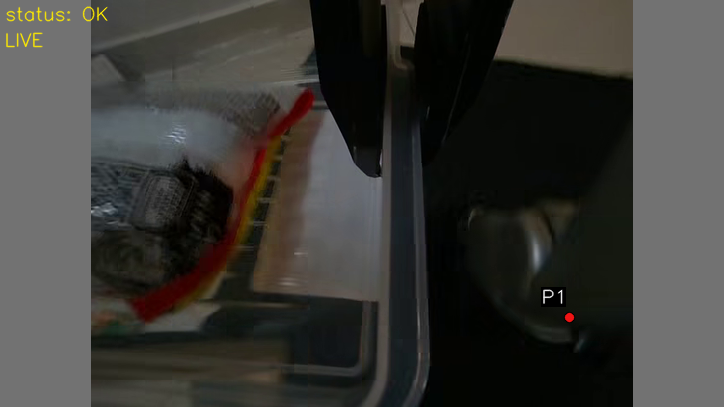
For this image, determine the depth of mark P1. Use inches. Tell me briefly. Looks like 10.2 in.
